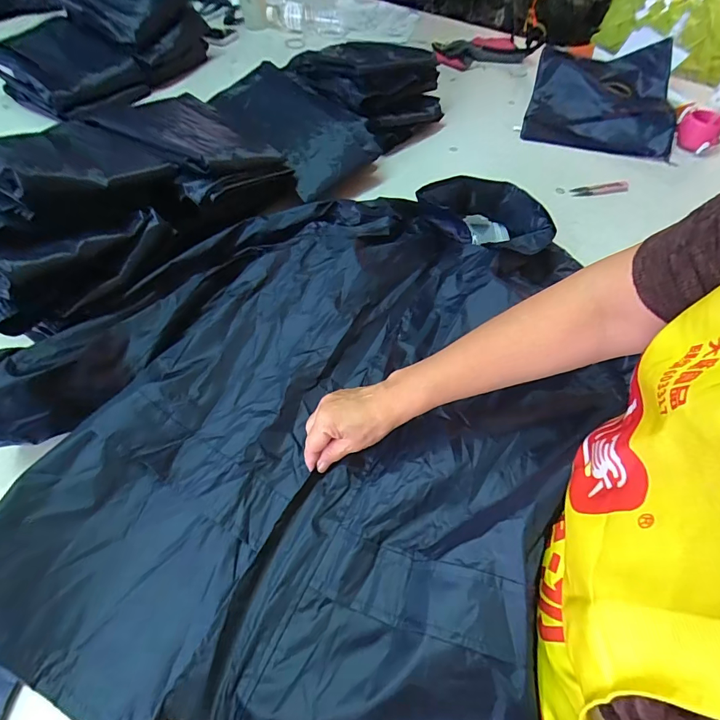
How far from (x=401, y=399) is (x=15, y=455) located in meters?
0.438

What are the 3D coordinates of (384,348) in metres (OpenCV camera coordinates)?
(0.032, -0.015, 0.505)

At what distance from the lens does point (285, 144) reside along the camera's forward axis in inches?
25.73

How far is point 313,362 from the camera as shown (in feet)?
1.565

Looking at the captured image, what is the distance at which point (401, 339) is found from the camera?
0.520 m

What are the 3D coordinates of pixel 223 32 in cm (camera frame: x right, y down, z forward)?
(-39.9, -95.6, 114.2)

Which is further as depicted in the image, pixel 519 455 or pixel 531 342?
pixel 519 455

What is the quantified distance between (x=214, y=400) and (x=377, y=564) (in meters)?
0.252

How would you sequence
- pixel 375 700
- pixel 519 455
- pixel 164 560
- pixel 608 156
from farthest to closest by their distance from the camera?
1. pixel 608 156
2. pixel 519 455
3. pixel 164 560
4. pixel 375 700

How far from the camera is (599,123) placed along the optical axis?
0.840 meters

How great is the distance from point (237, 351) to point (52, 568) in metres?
0.270

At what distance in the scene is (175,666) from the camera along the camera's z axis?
338 mm

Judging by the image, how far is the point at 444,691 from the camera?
0.308 m

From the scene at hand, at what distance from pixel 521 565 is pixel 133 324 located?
1.607 ft

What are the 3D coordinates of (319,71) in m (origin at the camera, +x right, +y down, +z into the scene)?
(-0.081, -0.580, 0.786)

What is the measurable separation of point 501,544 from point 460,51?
3.984 ft

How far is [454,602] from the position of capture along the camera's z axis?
32.8cm

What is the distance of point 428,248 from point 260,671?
1.740 feet

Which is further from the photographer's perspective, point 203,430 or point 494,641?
point 203,430

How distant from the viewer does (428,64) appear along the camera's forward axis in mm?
813

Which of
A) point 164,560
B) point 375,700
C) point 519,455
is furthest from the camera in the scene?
point 519,455

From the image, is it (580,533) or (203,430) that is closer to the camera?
(580,533)

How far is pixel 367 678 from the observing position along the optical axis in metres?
0.319
